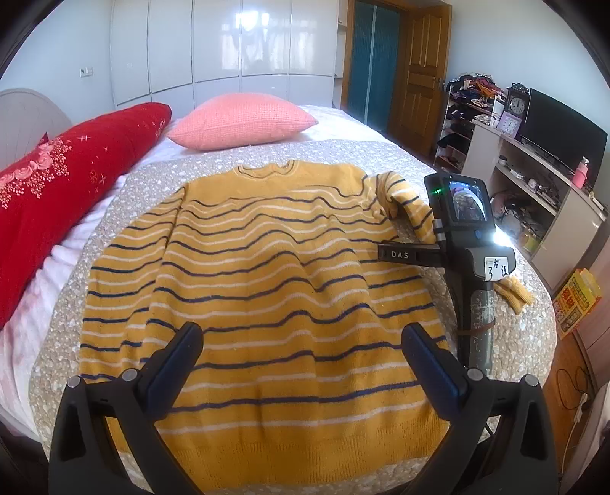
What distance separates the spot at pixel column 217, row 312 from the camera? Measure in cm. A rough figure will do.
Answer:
Looks like 23 centimeters.
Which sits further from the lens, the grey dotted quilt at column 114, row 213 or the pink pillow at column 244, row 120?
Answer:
The pink pillow lies farther out.
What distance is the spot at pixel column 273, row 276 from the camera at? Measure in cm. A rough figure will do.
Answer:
25 centimeters, roughly.
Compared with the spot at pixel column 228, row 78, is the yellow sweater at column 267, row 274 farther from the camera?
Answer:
No.
